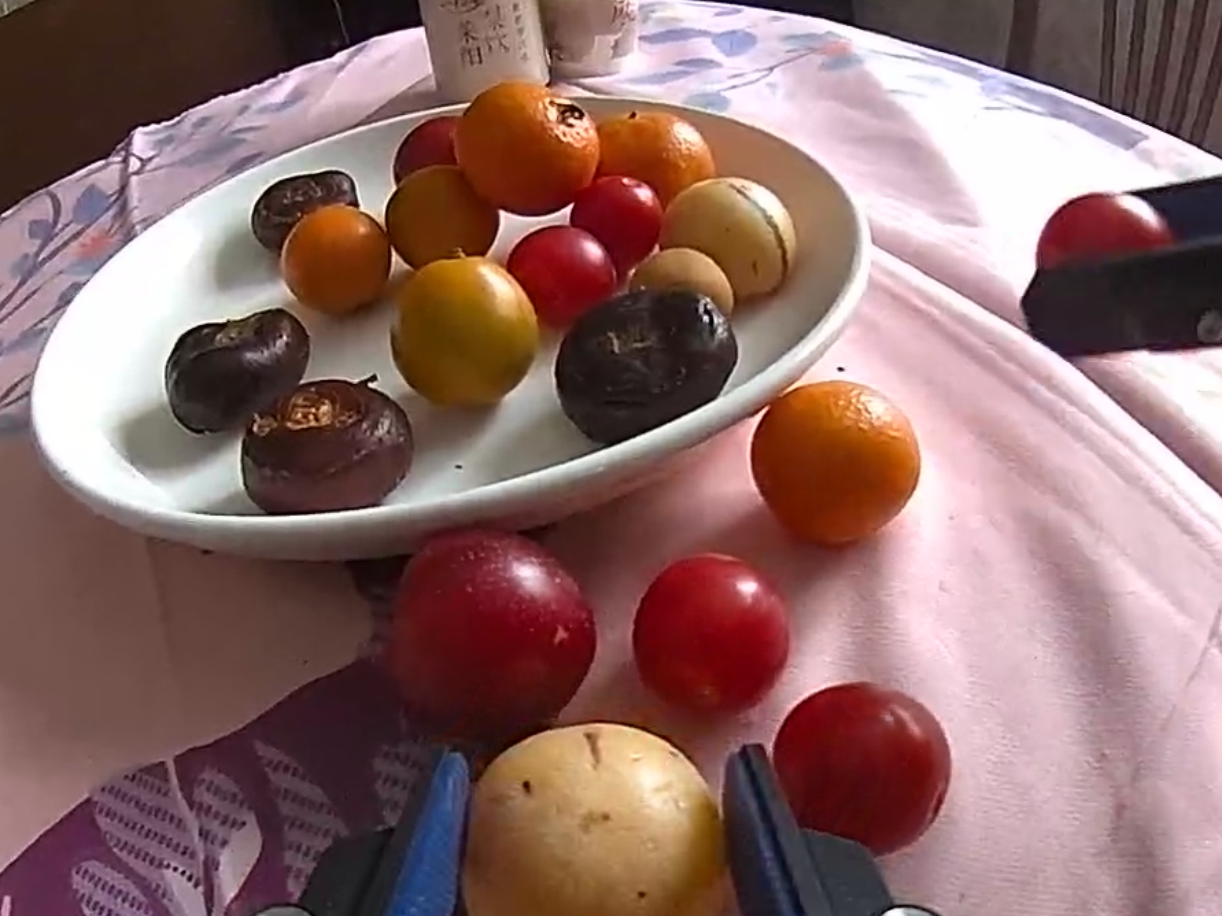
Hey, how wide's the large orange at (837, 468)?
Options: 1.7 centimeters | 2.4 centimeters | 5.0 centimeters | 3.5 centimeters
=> 3.5 centimeters
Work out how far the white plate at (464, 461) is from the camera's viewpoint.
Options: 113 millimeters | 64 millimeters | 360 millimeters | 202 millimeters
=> 202 millimeters
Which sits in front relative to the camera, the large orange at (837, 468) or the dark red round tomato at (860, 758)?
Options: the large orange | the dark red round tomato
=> the dark red round tomato
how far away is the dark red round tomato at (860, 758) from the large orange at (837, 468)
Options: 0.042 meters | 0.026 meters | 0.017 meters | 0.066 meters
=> 0.066 meters
